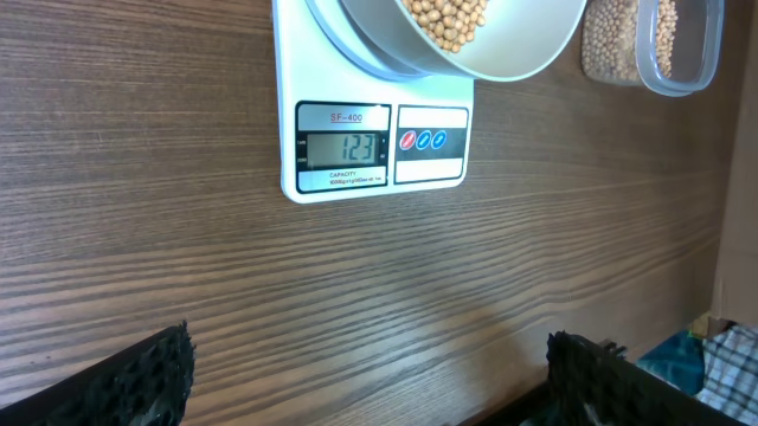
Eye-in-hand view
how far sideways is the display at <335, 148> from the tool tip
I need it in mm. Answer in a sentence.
The lateral offset of the display at <335, 148> from the gripper fingertips is 27 mm to the left.
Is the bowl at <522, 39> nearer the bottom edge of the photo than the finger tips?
No.
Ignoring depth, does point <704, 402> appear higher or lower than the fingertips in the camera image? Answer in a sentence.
Point <704, 402> is lower in the camera image.
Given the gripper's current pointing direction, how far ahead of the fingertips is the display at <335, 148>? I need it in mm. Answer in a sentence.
The display at <335, 148> lies ahead of the gripper tips, along the gripper axis, by 164 mm.
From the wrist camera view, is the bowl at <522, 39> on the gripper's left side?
No.
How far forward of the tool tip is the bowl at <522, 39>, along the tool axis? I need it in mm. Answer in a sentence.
The remaining forward travel before the fingers are even with the bowl at <522, 39> is 187 mm.
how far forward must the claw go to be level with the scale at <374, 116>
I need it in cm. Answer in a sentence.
The along-axis distance from the fingertips to the scale at <374, 116> works out to 18.3 cm.
